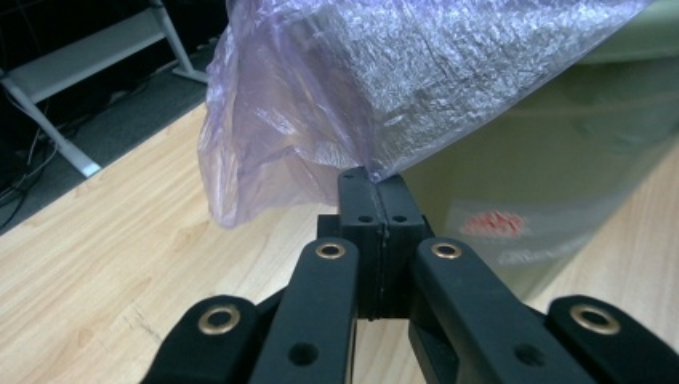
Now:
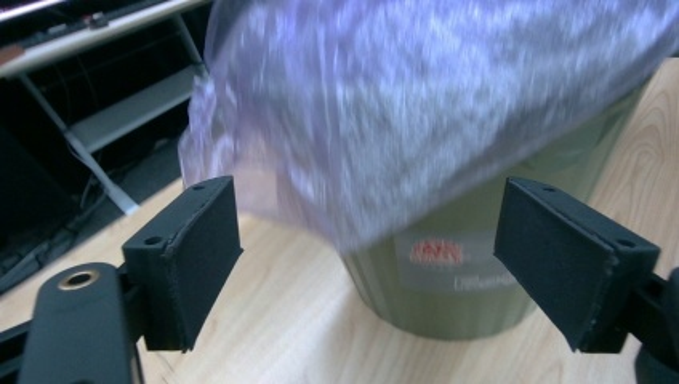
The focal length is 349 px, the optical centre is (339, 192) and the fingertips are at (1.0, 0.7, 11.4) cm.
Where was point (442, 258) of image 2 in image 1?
[500, 230]
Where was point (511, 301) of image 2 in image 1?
[545, 275]
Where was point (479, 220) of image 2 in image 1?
[540, 193]
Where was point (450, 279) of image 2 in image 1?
[497, 252]
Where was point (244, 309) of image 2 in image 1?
[243, 281]
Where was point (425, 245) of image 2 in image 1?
[484, 217]
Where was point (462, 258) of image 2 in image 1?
[522, 231]
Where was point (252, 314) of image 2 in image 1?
[253, 286]
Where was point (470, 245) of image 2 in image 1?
[533, 218]
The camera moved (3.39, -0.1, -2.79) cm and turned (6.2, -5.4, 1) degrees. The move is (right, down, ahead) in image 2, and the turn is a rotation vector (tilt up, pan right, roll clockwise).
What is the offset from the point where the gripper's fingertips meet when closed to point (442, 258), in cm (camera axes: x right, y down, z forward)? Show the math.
In image 1: (500, 230)
Lens distortion: small
Without the rotation = (500, 230) rotated by (-6.2, 5.4, -1) degrees = (546, 268)
Disparity in x = 546 - 442 = 104 px
Pixels from centre = 546 - 339 = 207 px
Depth = (focal length * move right - pixels from centre * move ahead) / disparity = (349 * 3.39 - 207 * (-2.79)) / 104 = (1183.11 - (-577.53)) / 104 = 1760.64 / 104 = 16.9 cm
Right of the camera = (x - centre x) * depth / focal length = (442 - 339) * 16.9 / 349 = 5.0 cm
Down from the camera = (y - centre y) * depth / focal length = (258 - 192) * 16.9 / 349 = 3.2 cm
From the fingertips = (right, down, depth) - fingertips = (5.0, 3.2, 16.9) - (1.0, 0.7, 11.4) = (4.0, 2.5, 5.5) cm
Between the fingers? no
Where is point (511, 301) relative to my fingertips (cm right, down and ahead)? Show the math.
In image 1: (545, 275)
Lens distortion: small
Without the rotation = (545, 275) rotated by (-6.2, 5.4, -1) degrees = (602, 319)
Disparity in x = 602 - 511 = 91 px
Pixels from centre = 602 - 339 = 263 px
Depth = (focal length * move right - pixels from centre * move ahead) / disparity = (349 * 3.39 - 263 * (-2.79)) / 91 = (1183.11 - (-733.77)) / 91 = 1916.88 / 91 = 21.1 cm
Right of the camera = (x - centre x) * depth / focal length = (511 - 339) * 21.1 / 349 = 10.4 cm
Down from the camera = (y - centre y) * depth / focal length = (301 - 192) * 21.1 / 349 = 6.6 cm
From the fingertips = (right, down, depth) - fingertips = (10.4, 6.6, 21.1) - (1.0, 0.7, 11.4) = (9.4, 5.9, 9.7) cm
Between the fingers? no
